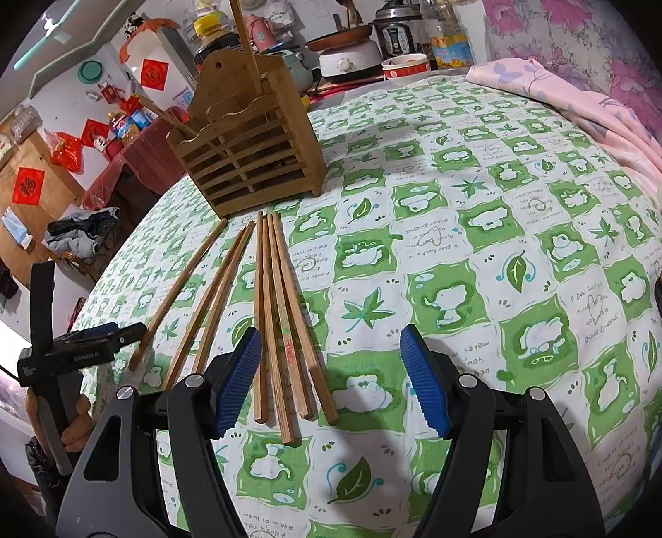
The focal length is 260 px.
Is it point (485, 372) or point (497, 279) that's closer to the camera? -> Point (485, 372)
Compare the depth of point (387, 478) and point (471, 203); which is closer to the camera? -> Point (387, 478)
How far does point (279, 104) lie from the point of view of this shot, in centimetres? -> 19.2 centimeters
